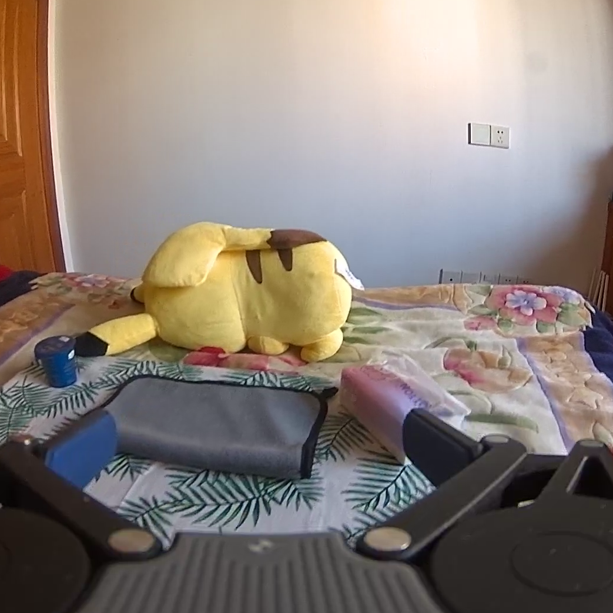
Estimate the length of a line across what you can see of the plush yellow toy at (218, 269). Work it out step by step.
Physical size ≈ 21.2 cm
Endpoints: (217, 347), (220, 224)
Size in pixels = √((220 - 217)² + (347 - 224)²) = 123 px
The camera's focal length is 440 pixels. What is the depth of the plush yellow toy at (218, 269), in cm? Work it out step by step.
Distance = focal length × physical size / size in pixels = 440 × 21.2 / 123 = 75.8 cm
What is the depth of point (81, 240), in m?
1.940
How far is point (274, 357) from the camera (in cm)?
73.7
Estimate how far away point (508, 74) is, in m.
1.256
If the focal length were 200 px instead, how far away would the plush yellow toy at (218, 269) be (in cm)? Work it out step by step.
Distance = focal length × physical size / size in pixels = 200 × 21.2 / 123 = 34.5 cm
